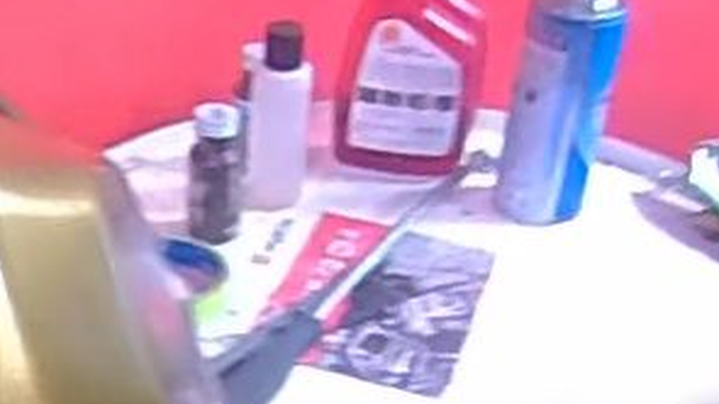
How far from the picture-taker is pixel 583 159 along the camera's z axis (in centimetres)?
98.5

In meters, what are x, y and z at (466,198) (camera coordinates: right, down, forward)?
(0.079, -0.002, 1.011)

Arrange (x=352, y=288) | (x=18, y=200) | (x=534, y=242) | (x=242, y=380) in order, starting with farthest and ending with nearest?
(x=534, y=242)
(x=352, y=288)
(x=242, y=380)
(x=18, y=200)

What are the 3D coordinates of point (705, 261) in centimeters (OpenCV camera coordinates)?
(23.9, 4.2, 96.2)

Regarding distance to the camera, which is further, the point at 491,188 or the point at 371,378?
the point at 491,188

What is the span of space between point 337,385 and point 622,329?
8.06 inches

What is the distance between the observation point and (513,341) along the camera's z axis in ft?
2.805

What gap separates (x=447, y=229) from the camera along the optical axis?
0.953 m

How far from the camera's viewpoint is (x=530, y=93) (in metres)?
0.946

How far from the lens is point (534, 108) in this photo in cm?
95.1

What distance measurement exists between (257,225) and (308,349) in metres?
0.146

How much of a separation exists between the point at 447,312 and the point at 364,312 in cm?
5.6

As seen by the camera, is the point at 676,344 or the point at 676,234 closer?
the point at 676,344

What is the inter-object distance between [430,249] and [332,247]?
66 mm

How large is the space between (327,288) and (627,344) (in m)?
0.192

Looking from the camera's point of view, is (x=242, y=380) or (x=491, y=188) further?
(x=491, y=188)

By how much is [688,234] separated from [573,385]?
0.213 m

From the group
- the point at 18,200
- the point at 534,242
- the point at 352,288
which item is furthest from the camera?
the point at 534,242

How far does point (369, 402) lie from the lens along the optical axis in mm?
784

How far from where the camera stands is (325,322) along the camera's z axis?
82.5 cm

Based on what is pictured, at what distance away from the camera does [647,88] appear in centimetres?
153.0

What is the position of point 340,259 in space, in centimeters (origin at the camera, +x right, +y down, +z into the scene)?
(-1.3, 3.8, 90.8)

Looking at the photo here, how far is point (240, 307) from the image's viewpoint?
33.61 inches
